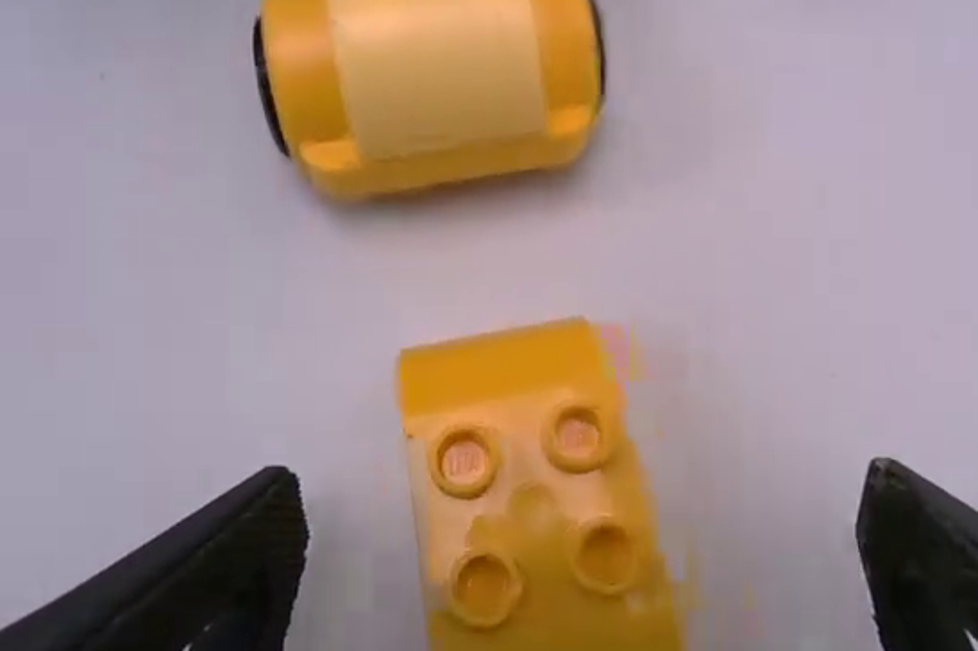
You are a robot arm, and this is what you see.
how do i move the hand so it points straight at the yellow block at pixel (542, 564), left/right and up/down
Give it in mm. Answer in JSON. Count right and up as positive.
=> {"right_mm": -5, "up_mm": -4}
